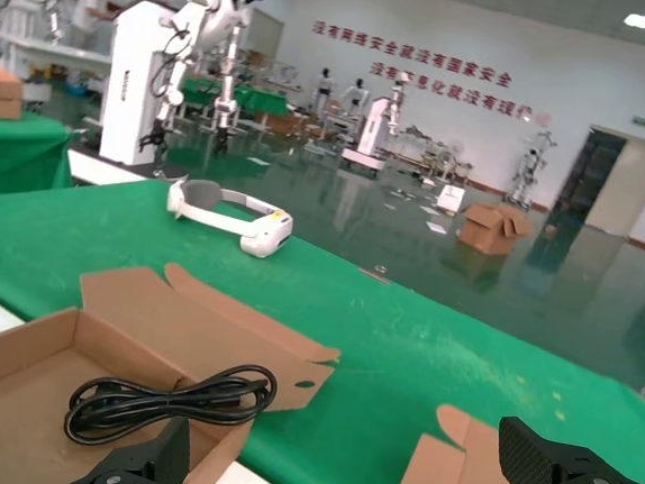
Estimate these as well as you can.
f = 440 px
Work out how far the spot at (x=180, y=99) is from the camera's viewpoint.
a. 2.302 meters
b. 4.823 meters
a

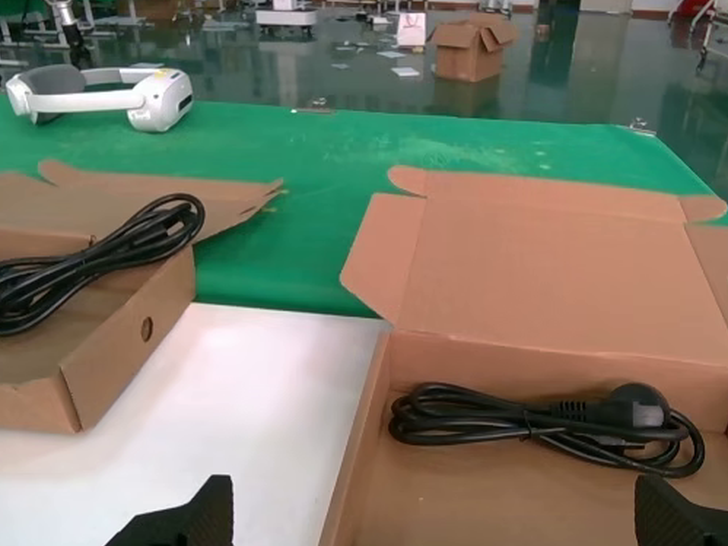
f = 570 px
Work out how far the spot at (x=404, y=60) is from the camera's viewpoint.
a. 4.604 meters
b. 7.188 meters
a

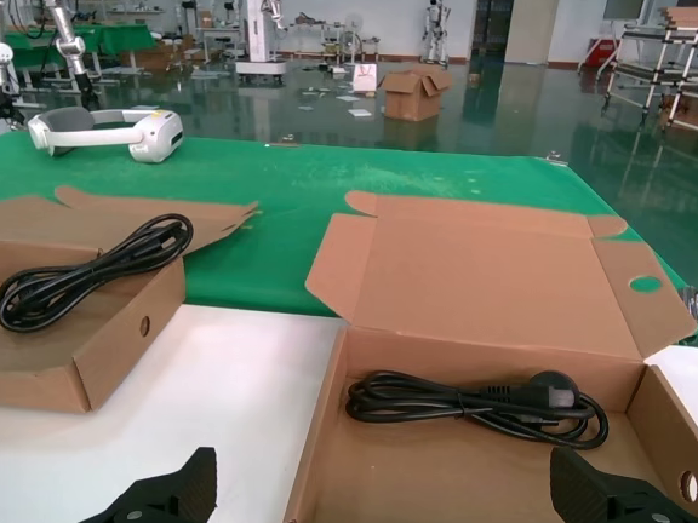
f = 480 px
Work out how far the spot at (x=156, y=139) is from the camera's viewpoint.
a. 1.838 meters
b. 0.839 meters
b

